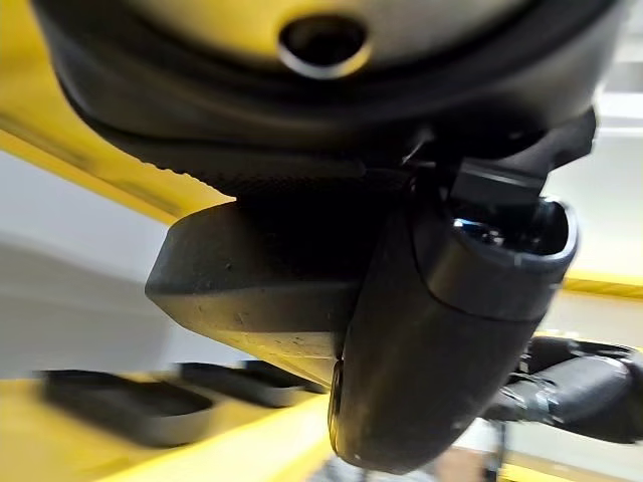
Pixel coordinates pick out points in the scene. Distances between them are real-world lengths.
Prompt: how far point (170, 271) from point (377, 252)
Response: The distance separating point (170, 271) and point (377, 252) is roughly 83 millimetres.

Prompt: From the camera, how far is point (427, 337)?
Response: The range from the camera to point (427, 337) is 64 millimetres.

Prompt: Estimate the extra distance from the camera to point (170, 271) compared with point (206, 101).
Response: In this image, point (170, 271) is behind point (206, 101) by roughly 65 millimetres.

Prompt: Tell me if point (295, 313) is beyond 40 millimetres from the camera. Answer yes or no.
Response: yes

